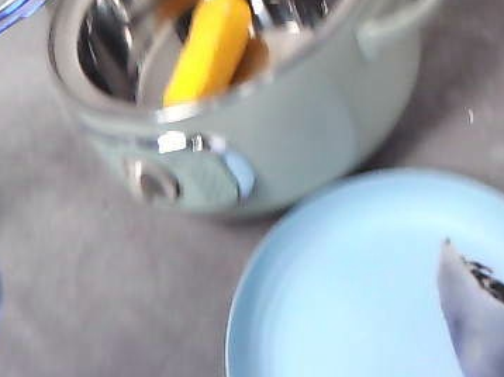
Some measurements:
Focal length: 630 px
1. Which direction, left or right, do you sweep the steamer @ <327, 116> to get it closer to the gripper, as the camera sees it?
(1) right
(2) left
2
2. If the steamer @ <327, 116> were turned to face the yellow-orange corn @ <207, 47>, would it be facing to the left or right in the photo?
(1) right
(2) left
2
3. Tearing strips off a print of this image starting at its top, which of the yellow-orange corn @ <207, 47> or the steamer @ <327, 116> is torn away first?
(1) the steamer
(2) the yellow-orange corn
2
